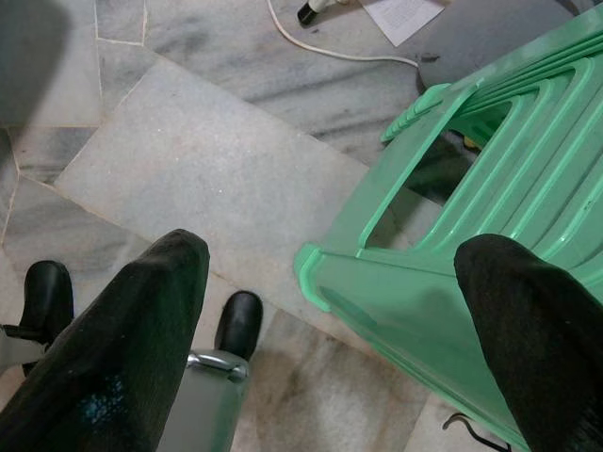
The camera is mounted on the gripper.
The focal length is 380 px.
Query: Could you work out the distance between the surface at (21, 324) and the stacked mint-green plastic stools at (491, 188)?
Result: 27.0 inches.
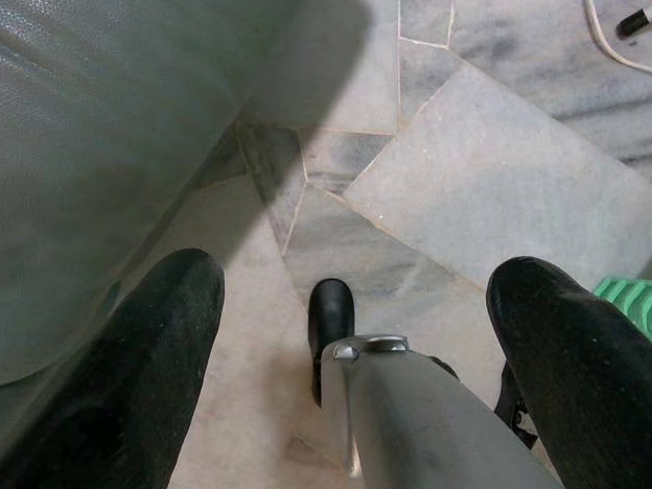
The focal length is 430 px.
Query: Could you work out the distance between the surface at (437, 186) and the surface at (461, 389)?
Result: 18.5 inches.
